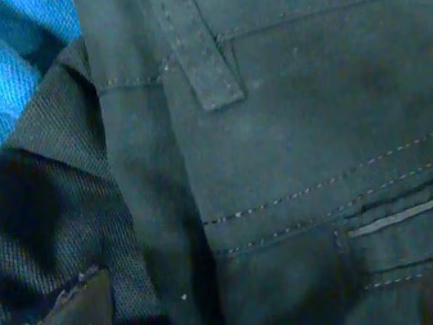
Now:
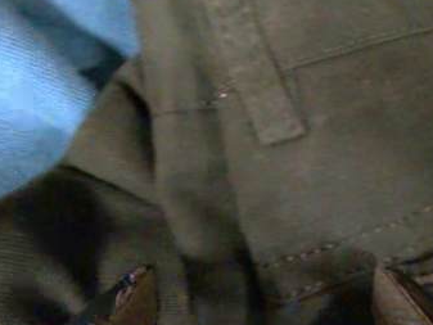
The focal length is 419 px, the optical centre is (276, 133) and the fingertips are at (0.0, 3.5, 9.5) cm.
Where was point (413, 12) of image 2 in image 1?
out of view
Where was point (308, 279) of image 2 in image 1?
[255, 235]
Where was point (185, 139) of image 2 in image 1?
[132, 113]
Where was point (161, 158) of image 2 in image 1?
[109, 134]
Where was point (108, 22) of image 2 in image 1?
[46, 6]
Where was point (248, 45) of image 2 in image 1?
[187, 20]
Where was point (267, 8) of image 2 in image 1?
out of view
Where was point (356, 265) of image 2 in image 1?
[300, 220]
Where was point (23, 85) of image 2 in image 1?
out of view
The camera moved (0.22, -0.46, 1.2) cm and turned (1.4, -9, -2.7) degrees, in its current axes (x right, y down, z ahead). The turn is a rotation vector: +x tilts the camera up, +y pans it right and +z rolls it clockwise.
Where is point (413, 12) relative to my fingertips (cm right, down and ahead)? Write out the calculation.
In image 1: out of view, so can't triangulate
Depth ≈ 11.3 cm
Right of the camera = (x - centre x) · depth / focal length = (413 - 276) · 11.3 / 419 = 3.7 cm
Down from the camera = (y - centre y) · depth / focal length = (12 - 133) · 11.3 / 419 = -3.3 cm
Offset = (right, down, depth) - fingertips = (3.7, -3.3, 11.3) - (0.0, 3.5, 9.5) = (3.7, -6.8, 1.8) cm
Between the fingers? no
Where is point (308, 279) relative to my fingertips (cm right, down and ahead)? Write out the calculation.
In image 1: (255, 235)
Lens distortion: small
Without the rotation = (255, 235) rotated by (-1.4, 9, 2.7) degrees = (316, 247)
Disparity in y = 247 - 279 = -32 px
Pixels from centre = 247 - 133 = 114 px
Depth = (focal length · move down - pixels from centre · move ahead) / disparity = (419 · (-0.46) - 114 · 1.2) / (-32) = (-192.74 - 136.8) / (-32) = -329.54 / (-32) = 10.3 cm
Right of the camera = (x - centre x) · depth / focal length = (308 - 276) · 10.3 / 419 = 0.8 cm
Down from the camera = (y - centre y) · depth / focal length = (279 - 133) · 10.3 / 419 = 3.6 cm
Offset = (right, down, depth) - fingertips = (0.8, 3.6, 10.3) - (0.0, 3.5, 9.5) = (0.8, 0.1, 0.8) cm
Between the fingers? maybe
